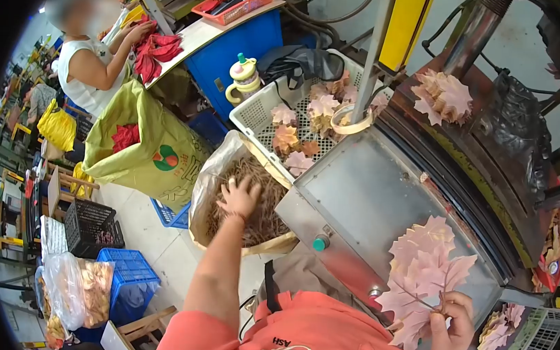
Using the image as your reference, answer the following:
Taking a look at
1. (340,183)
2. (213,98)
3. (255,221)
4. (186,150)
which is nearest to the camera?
(340,183)

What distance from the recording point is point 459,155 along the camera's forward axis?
26.0 cm

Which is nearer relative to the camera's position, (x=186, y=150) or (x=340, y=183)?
(x=340, y=183)

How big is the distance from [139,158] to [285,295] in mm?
579

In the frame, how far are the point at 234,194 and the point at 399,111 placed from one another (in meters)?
0.43

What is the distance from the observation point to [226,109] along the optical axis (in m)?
0.90

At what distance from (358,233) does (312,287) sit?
0.490 ft

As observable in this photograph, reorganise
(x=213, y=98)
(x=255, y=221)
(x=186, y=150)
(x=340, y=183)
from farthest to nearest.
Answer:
(x=213, y=98) > (x=186, y=150) > (x=255, y=221) > (x=340, y=183)

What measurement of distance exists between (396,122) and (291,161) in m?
0.38

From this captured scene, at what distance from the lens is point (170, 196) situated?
843 mm

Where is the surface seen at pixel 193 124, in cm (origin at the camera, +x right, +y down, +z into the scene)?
(-55.6, -32.4, 124.5)

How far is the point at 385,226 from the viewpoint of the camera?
33.7 cm

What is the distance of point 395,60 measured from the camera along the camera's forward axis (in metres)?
0.19

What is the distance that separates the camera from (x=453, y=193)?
0.28m

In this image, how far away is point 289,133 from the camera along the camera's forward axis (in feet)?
2.33

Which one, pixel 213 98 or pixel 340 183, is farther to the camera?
pixel 213 98

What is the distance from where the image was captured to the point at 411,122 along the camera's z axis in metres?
0.33

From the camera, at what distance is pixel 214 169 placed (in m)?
0.59

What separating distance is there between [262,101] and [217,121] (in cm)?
44.5

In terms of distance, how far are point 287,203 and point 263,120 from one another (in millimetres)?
480

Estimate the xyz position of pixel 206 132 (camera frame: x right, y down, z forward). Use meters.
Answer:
(-0.455, -0.263, 1.237)

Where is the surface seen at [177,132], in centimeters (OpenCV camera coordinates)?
(-40.6, -17.0, 75.1)
